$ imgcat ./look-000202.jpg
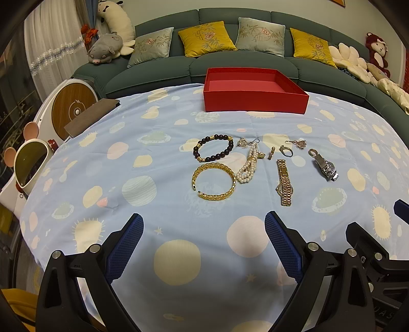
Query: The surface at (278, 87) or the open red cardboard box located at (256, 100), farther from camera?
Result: the surface at (278, 87)
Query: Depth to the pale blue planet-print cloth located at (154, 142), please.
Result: 27.9 cm
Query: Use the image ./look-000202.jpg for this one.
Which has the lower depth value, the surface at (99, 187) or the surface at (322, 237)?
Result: the surface at (322, 237)
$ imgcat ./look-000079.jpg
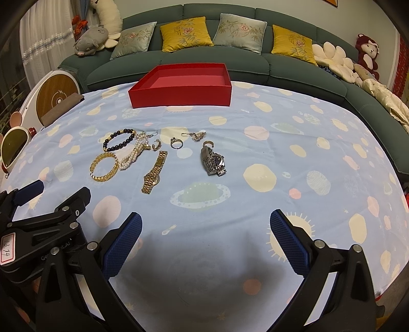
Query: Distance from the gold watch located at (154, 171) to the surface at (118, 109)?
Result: 25.6 cm
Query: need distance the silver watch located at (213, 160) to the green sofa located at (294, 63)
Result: 110.2 cm
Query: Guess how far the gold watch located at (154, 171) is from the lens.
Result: 21.6 cm
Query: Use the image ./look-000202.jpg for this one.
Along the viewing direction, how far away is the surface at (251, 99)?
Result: 29.7 cm
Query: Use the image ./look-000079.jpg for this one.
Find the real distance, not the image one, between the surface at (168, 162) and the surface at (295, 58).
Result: 131.8 cm
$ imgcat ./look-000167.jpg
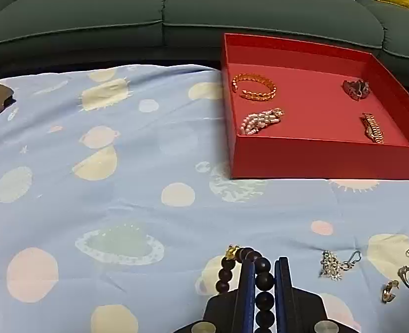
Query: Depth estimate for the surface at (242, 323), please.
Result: 7.9 cm
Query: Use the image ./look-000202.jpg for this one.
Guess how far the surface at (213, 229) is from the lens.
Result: 16.5 cm
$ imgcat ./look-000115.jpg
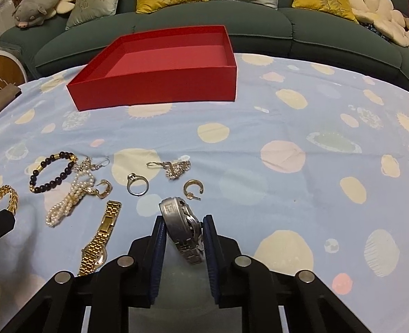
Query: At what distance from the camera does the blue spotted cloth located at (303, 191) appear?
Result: 17.6 cm
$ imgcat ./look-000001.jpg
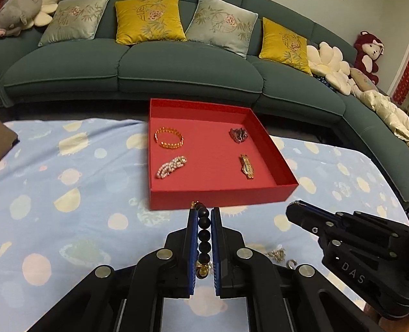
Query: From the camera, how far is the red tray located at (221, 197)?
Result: 28.4 cm
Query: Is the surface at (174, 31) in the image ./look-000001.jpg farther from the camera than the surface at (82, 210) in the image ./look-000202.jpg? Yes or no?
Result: yes
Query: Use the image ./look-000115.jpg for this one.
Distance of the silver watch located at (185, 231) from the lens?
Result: 11.2 cm
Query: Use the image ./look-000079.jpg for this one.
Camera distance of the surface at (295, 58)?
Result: 87.9 cm
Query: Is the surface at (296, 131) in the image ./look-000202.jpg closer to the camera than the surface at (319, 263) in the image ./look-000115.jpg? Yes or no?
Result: no
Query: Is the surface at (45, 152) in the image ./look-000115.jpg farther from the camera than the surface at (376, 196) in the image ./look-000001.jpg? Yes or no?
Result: no
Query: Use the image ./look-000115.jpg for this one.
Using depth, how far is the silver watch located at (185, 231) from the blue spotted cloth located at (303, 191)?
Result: 11.9 cm
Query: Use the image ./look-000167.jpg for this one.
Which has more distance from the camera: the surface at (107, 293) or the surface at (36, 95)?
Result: the surface at (36, 95)
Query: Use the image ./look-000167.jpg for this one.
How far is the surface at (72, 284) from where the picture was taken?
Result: 20.1 cm
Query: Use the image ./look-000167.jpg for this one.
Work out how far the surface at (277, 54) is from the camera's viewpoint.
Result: 42.9 cm
